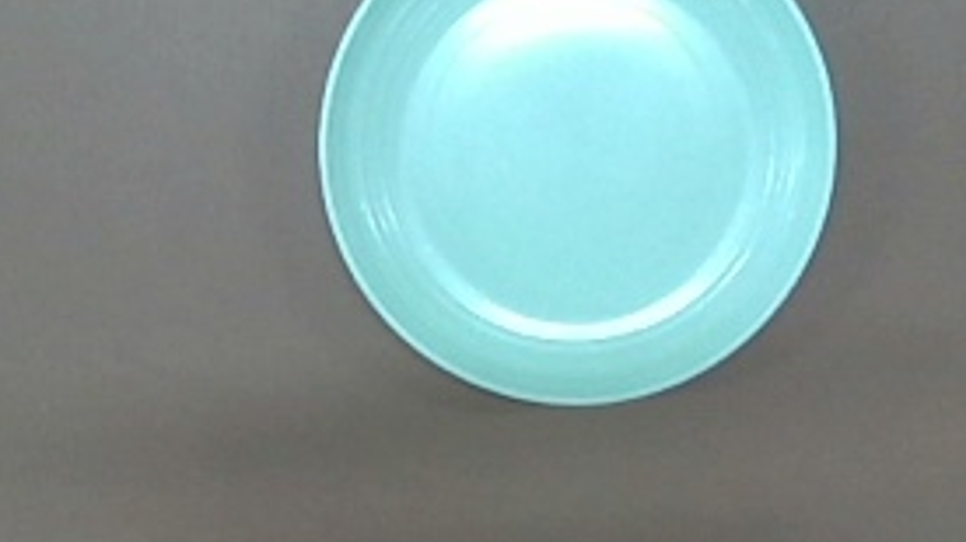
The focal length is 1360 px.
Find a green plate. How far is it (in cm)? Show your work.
Position in the image: (575, 148)
Endpoints: (320, 146), (834, 146)
Apparent span = 834 − 320 = 514 px
True span ≈ 19.8 cm
Distance from the camera = focal length × true span ÷ apparent span = 1360 × 19.8 ÷ 514 = 52.4 cm
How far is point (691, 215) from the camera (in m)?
0.543
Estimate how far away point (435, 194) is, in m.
0.539
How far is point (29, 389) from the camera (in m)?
0.561
